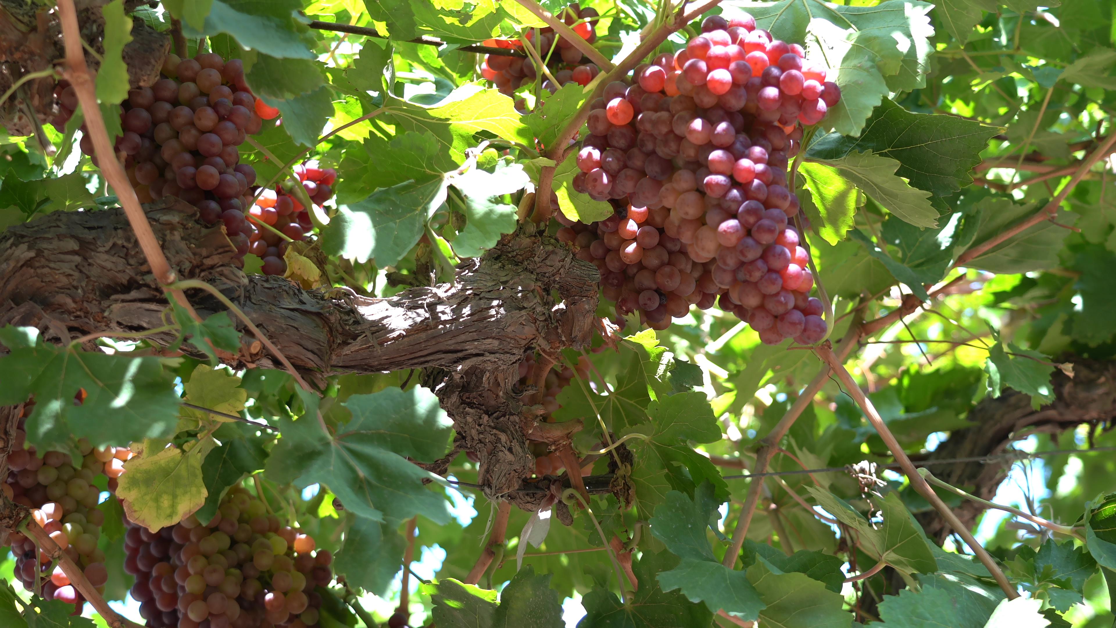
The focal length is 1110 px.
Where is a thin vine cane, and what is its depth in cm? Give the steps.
Pixel: (912, 469)
Edge pixels: (818, 346), (1012, 599)
Span in pixels = √((1012 - 818)² + (599 - 346)²) = 319 px
Physical span ≈ 25.2 cm
Distance = focal length · physical span / span in pixels = 1110 · 25.2 / 319 = 87.7 cm
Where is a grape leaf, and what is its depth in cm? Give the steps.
Pixel: (916, 146)
Edge pixels: (818, 137), (983, 149)
Span in pixels = √((983 - 818)² + (149 - 137)²) = 165 px
Physical span ≈ 12.7 cm
Distance = focal length · physical span / span in pixels = 1110 · 12.7 / 165 = 85.4 cm
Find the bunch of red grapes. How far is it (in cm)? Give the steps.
Pixel: (705, 183)
Edge pixels: (683, 315), (719, 16)
Span in pixels = √((719 - 683)² + (315 - 16)²) = 301 px
Physical span ≈ 19.8 cm
Distance = focal length · physical span / span in pixels = 1110 · 19.8 / 301 = 73.0 cm
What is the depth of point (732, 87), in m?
0.713
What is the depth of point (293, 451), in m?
0.688
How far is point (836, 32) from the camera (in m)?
0.767
